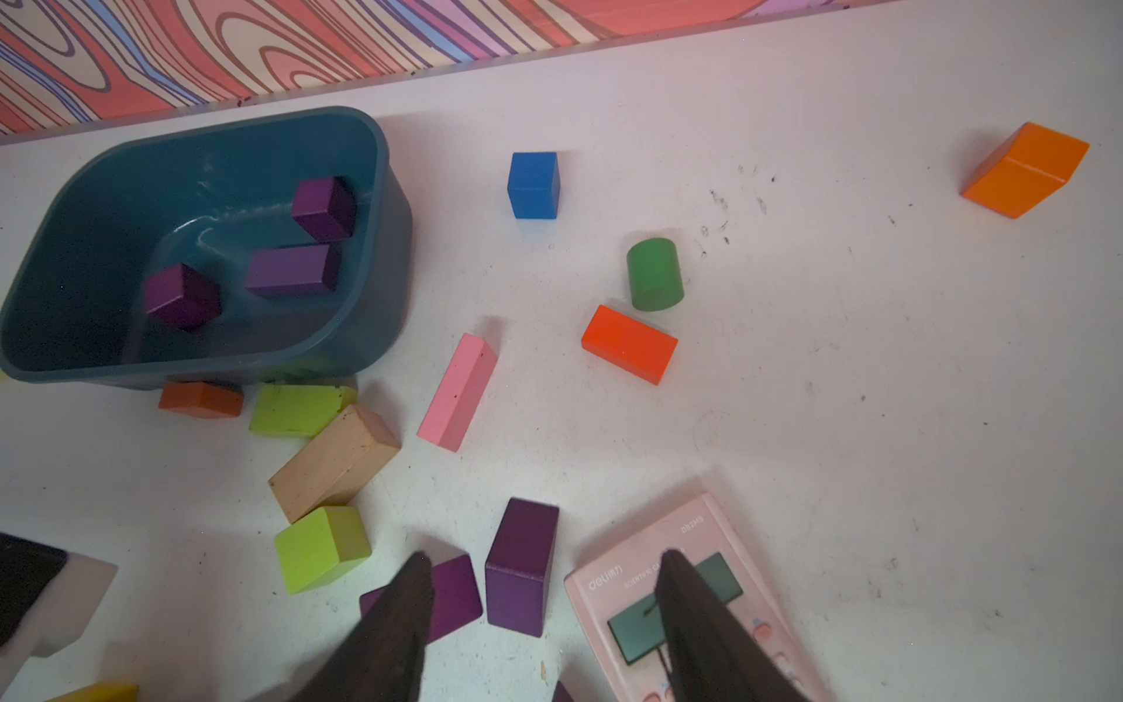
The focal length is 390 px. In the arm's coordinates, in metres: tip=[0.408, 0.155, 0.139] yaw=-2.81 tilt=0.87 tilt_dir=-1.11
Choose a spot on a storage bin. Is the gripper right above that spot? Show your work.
Storage bin: at (377, 291)
Where the gripper would land: (578, 550)
Gap right in the image ~ -0.109 m
Gap up in the image ~ 0.126 m
Image right, in the arm's axes = (cos(yaw), sin(yaw)) = (cos(-2.81), sin(-2.81)) = (-0.946, -0.326)
Image up, in the arm's axes = (-sin(yaw), cos(yaw)) = (0.326, -0.946)
Move = gap right * image right + gap up * image up = -0.109 * (-0.946, -0.326) + 0.126 * (0.326, -0.946) = (0.144, -0.084) m
Target = tip + move = (0.408, 0.155) + (0.144, -0.084) = (0.552, 0.071) m
Length of the move = sqrt(0.144**2 + (-0.084)**2) = 0.167 m
Lined up (within 0.02 m)? 0.167 >= 0.02, so no
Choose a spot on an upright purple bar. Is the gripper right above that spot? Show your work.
Upright purple bar: at (522, 565)
Where the gripper would land: (578, 550)
Gap right in the image ~ -0.025 m
Gap up in the image ~ -0.006 m
Image right, in the arm's axes = (cos(yaw), sin(yaw)) = (cos(-2.81), sin(-2.81)) = (-0.946, -0.326)
Image up, in the arm's axes = (-sin(yaw), cos(yaw)) = (0.326, -0.946)
Move = gap right * image right + gap up * image up = -0.025 * (-0.946, -0.326) + (-0.006) * (0.326, -0.946) = (0.022, 0.014) m
Target = tip + move = (0.408, 0.155) + (0.022, 0.014) = (0.430, 0.169) m
Length of the move = sqrt(0.022**2 + 0.014**2) = 0.026 m
Lined up (within 0.02 m)? 0.026 >= 0.02, so no
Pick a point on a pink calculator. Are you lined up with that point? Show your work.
Pink calculator: at (717, 528)
Where the gripper would land: (578, 550)
Gap right in the image ~ 0.068 m
Gap up in the image ~ 0.010 m
Image right, in the arm's axes = (cos(yaw), sin(yaw)) = (cos(-2.81), sin(-2.81)) = (-0.946, -0.326)
Image up, in the arm's axes = (-sin(yaw), cos(yaw)) = (0.326, -0.946)
Move = gap right * image right + gap up * image up = 0.068 * (-0.946, -0.326) + 0.010 * (0.326, -0.946) = (-0.061, -0.032) m
Target = tip + move = (0.408, 0.155) + (-0.061, -0.032) = (0.347, 0.123) m
Length of the move = sqrt((-0.061)**2 + (-0.032)**2) = 0.069 m
Lined up (within 0.02 m)? 0.069 >= 0.02, so no
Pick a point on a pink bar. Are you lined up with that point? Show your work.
Pink bar: at (459, 391)
Where the gripper would land: (578, 550)
Gap right in the image ~ -0.063 m
Gap up in the image ~ 0.076 m
Image right, in the arm's axes = (cos(yaw), sin(yaw)) = (cos(-2.81), sin(-2.81)) = (-0.946, -0.326)
Image up, in the arm's axes = (-sin(yaw), cos(yaw)) = (0.326, -0.946)
Move = gap right * image right + gap up * image up = -0.063 * (-0.946, -0.326) + 0.076 * (0.326, -0.946) = (0.084, -0.051) m
Target = tip + move = (0.408, 0.155) + (0.084, -0.051) = (0.492, 0.104) m
Length of the move = sqrt(0.084**2 + (-0.051)**2) = 0.098 m
Lined up (within 0.02 m)? 0.098 >= 0.02, so no
